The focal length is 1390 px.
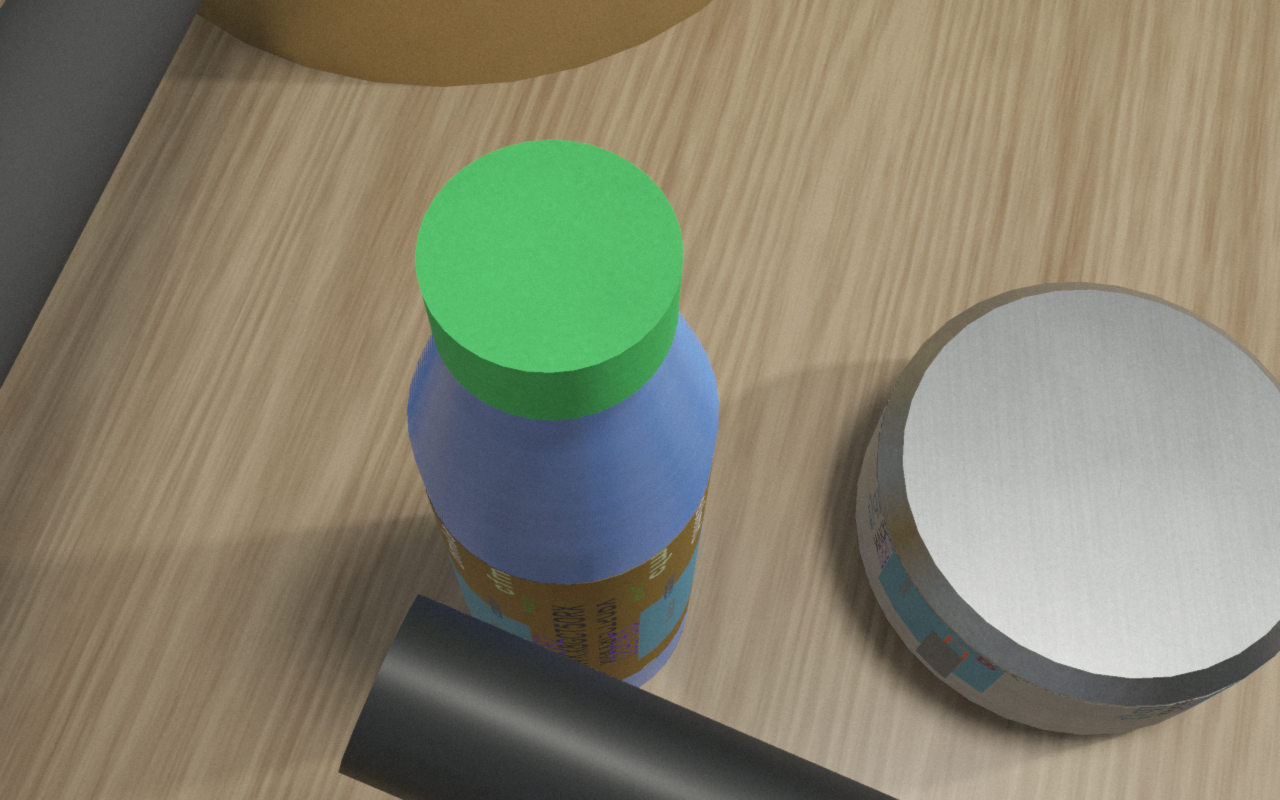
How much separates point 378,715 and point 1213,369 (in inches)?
7.31

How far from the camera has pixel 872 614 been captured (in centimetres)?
28.1

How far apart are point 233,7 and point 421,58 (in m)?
0.046

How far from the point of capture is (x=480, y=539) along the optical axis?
0.189 metres

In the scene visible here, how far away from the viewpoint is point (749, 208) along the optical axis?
0.320m

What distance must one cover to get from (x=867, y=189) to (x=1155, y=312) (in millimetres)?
78

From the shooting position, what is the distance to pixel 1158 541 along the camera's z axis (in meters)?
0.252

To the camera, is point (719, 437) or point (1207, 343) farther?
point (719, 437)

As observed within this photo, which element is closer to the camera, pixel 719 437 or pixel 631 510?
pixel 631 510

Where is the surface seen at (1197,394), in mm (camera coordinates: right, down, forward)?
(106, -1, 264)

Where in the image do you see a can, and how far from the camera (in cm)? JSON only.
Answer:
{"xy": [1078, 508], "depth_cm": 25.4}

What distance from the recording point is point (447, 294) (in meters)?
0.153

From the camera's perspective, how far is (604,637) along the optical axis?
0.227 meters

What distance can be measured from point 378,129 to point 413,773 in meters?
0.210

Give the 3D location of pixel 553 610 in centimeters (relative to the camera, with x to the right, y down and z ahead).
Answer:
(-1.3, 3.2, 21.0)

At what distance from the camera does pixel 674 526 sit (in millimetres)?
195

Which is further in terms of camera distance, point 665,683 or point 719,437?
point 719,437

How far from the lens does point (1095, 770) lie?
26.9 centimetres
